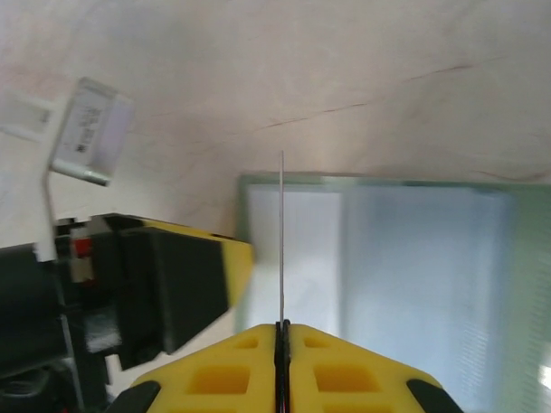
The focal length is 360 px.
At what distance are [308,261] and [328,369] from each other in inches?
5.14

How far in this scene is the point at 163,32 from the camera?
0.831 feet

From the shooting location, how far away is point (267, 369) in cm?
6.7

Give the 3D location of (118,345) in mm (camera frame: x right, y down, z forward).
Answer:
(-62, 55, 140)

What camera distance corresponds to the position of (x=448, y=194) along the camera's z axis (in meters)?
0.157

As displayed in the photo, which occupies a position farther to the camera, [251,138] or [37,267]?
[251,138]

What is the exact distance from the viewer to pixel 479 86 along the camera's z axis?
0.482ft

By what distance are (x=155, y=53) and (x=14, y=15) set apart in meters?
0.251

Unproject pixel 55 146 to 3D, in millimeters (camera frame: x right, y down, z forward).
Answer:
(-90, -25, 145)

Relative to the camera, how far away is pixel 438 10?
0.153 m

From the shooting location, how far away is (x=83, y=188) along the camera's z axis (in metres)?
0.334

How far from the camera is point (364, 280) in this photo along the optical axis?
182mm

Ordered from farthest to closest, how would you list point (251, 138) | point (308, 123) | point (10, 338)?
1. point (251, 138)
2. point (308, 123)
3. point (10, 338)

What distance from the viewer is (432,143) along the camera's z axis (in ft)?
0.521

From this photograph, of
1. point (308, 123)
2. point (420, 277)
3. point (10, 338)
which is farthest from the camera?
point (308, 123)

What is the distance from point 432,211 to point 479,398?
0.086 metres

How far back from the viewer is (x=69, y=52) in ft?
1.076

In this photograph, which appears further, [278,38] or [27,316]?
[278,38]

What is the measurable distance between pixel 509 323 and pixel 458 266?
1.17 inches

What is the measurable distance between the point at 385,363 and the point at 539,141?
0.395ft

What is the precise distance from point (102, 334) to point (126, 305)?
0.064ft

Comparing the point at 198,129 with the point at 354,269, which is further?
the point at 198,129

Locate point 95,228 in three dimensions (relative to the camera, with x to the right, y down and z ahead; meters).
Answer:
(-0.079, 0.010, 0.155)
